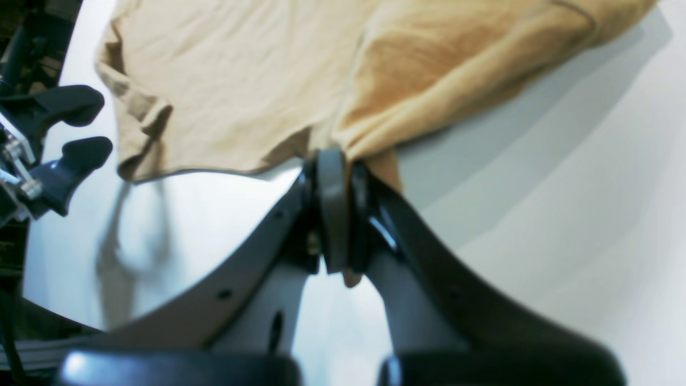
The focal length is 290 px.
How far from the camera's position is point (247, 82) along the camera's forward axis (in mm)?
259

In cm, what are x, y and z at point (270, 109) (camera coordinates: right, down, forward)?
(-6.0, -6.8, 23.8)

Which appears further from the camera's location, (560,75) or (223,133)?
(223,133)

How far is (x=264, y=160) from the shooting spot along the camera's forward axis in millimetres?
227

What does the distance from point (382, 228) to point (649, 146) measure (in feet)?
0.413

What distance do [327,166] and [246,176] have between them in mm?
155

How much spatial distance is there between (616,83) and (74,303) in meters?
0.528

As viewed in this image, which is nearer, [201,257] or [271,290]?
[271,290]

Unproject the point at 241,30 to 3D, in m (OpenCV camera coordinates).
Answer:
(-0.098, -0.155, 0.278)

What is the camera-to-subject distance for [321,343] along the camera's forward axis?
6.97 inches

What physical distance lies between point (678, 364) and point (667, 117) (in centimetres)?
9.7

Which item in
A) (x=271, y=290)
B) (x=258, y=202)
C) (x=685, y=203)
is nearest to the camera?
(x=271, y=290)

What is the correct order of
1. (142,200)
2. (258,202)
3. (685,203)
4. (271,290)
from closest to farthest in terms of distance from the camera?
(271,290), (685,203), (258,202), (142,200)

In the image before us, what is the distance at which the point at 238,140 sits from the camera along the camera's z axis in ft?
0.815

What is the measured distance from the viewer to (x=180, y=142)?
291mm

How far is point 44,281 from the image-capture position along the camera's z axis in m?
0.409

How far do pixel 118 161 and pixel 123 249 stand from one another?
11.2cm

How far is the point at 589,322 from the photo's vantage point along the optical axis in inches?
4.76

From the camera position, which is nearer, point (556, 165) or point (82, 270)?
point (556, 165)

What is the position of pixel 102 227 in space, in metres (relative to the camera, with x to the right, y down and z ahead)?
(-0.288, 0.040, 0.346)

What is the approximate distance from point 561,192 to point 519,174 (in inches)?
0.75

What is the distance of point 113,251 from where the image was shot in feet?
1.057

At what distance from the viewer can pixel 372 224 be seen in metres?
0.088
